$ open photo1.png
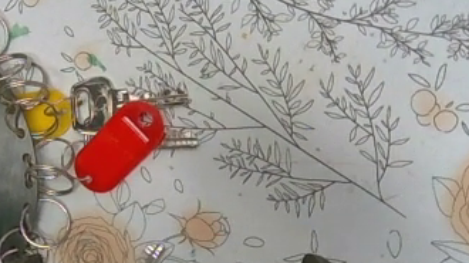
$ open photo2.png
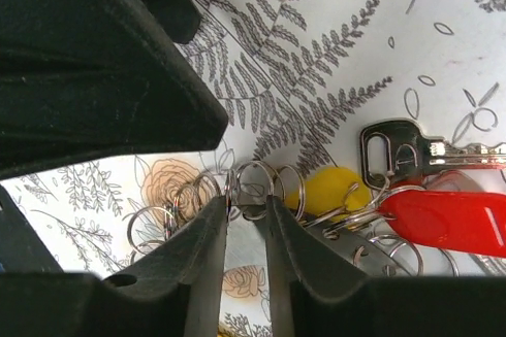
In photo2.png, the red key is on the right.
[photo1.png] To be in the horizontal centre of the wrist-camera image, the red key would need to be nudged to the right.
